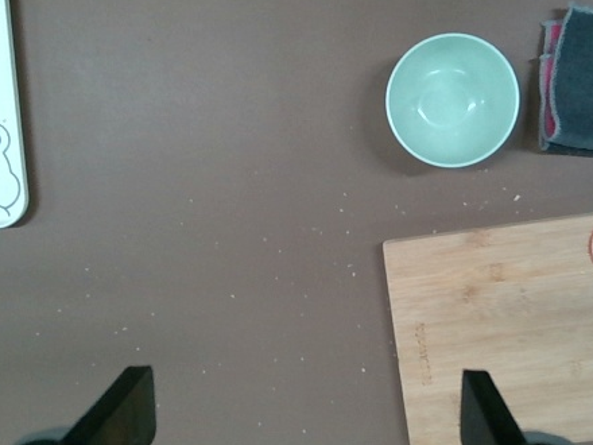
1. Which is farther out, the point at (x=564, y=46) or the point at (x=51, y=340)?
the point at (x=51, y=340)
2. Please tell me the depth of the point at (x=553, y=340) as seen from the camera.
20.3 inches
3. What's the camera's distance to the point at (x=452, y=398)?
21.3 inches
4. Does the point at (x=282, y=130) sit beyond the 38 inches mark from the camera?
nope
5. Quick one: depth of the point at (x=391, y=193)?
20.8 inches
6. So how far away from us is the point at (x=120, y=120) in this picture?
22.0 inches
